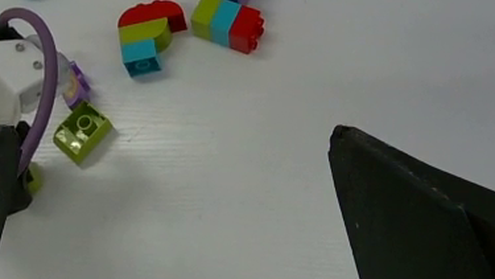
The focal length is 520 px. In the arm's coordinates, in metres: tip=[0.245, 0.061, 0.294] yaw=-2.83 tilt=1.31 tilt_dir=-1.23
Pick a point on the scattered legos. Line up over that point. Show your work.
Scattered legos: pixel (148, 35)
Where the gripper would land: (227, 254)
Gap right in the image ≈ -0.062 m
Gap up in the image ≈ 0.188 m
Image right, in the arm's axes = (cos(yaw), sin(yaw)) = (cos(-2.83), sin(-2.83)) = (-0.952, -0.307)
Image up, in the arm's axes = (-sin(yaw), cos(yaw)) = (0.307, -0.952)
Move = gap right × image right + gap up × image up = -0.062 × (-0.952, -0.307) + 0.188 × (0.307, -0.952) = (0.117, -0.160) m
Target = tip + move = (0.245, 0.061) + (0.117, -0.160) = (0.362, -0.099) m
Distance to move = √(0.117² + (-0.160)²) = 0.198 m
Already lined up (within 0.02 m)? 0.198 ≥ 0.02, so no
